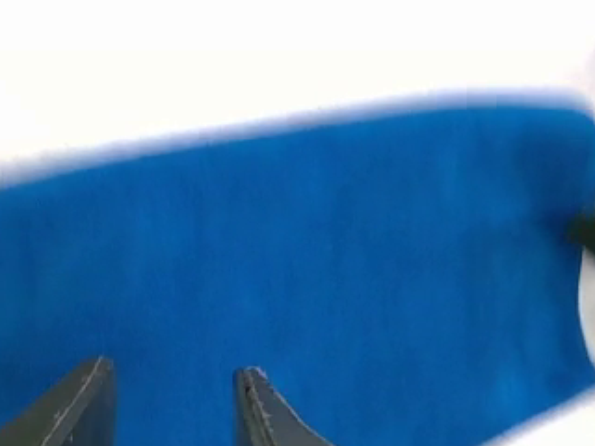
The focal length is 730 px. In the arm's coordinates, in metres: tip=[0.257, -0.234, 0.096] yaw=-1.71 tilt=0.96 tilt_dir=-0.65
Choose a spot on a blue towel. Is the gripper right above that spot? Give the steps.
Blue towel: at (378, 259)
Going straight down, the gripper lands at: (48, 340)
Gap right in the image ≈ 0.128 m
Gap up in the image ≈ 0.020 m
Image right, in the arm's axes = (cos(yaw), sin(yaw)) = (cos(-1.71), sin(-1.71)) = (-0.139, -0.990)
Image up, in the arm's axes = (-sin(yaw), cos(yaw)) = (0.990, -0.139)
Move = gap right · image right + gap up · image up = 0.128 · (-0.139, -0.990) + 0.020 · (0.990, -0.139) = (0.002, -0.130) m
New position = tip + move = (0.257, -0.234) + (0.002, -0.130) = (0.259, -0.364) m
Length of the move = √(0.002² + (-0.130)²) = 0.130 m
Lined up (within 0.02 m)? 0.130 ≥ 0.02, so no
